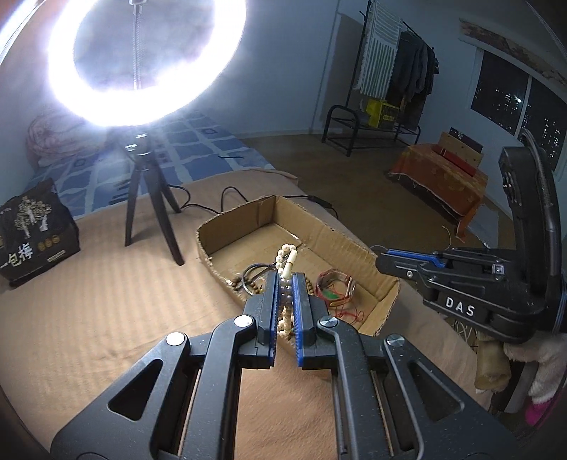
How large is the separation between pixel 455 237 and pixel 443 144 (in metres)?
0.775

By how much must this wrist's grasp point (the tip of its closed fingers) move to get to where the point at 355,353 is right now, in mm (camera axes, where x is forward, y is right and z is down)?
(-73, 23, 7)

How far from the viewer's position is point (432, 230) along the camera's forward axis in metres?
1.072

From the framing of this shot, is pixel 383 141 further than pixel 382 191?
Yes

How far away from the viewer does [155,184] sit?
10.52 inches

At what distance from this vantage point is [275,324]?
0.078m

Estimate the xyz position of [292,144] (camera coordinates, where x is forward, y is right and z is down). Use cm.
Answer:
(170.8, 6.9, -64.2)

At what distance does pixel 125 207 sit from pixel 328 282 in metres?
0.430

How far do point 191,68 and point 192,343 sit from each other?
27.5 centimetres

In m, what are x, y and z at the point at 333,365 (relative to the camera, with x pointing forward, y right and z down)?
(0.063, 0.017, 0.050)

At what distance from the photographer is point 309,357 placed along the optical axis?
6.3 centimetres

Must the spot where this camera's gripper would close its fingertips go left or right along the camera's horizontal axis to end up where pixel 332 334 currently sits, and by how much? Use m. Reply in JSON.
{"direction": "right", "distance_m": 0.018}

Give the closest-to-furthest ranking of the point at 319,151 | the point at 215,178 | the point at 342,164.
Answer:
the point at 215,178 → the point at 342,164 → the point at 319,151

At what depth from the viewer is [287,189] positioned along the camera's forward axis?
53.0cm

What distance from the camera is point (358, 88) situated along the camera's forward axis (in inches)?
57.22

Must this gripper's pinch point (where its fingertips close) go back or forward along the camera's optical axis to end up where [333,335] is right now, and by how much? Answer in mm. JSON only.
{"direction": "back", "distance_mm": 61}

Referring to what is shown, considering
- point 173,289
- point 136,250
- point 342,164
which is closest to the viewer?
point 173,289

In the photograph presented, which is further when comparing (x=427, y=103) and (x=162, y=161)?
(x=427, y=103)

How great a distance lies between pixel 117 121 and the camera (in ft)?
0.621

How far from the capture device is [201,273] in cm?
30.6

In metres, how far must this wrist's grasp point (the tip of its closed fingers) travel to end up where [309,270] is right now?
0.213

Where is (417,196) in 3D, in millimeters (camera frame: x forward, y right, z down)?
(1367, 971, -192)

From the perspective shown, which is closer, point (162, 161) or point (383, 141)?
point (162, 161)

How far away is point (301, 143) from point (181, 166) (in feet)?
4.453

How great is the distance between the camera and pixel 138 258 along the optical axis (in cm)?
30.1

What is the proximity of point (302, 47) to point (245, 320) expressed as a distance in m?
1.978

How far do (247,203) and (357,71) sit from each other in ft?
5.516
